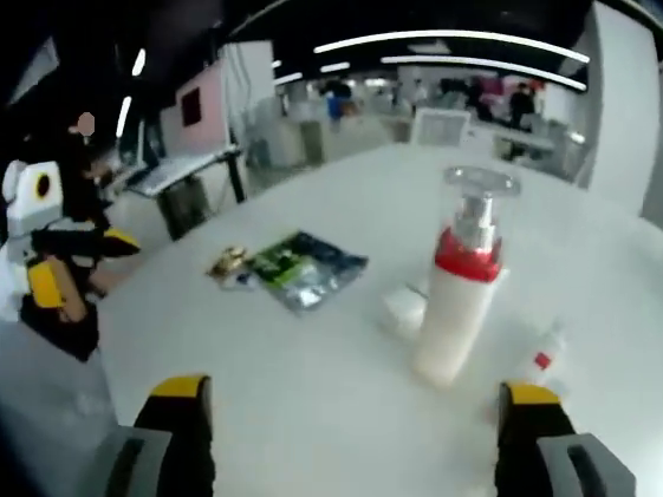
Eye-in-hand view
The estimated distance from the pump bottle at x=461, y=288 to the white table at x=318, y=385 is 14.8 cm.
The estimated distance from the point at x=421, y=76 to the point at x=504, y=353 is 410.6 cm.
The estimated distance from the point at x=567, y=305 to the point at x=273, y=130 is 372.8 cm.
